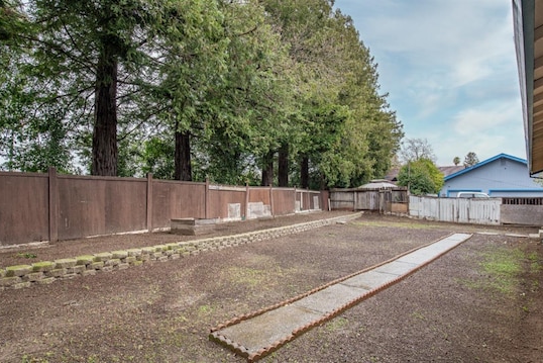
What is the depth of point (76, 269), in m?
4.664
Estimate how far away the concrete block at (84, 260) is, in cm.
480.5
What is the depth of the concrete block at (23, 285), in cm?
406.2
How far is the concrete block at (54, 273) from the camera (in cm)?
443.4
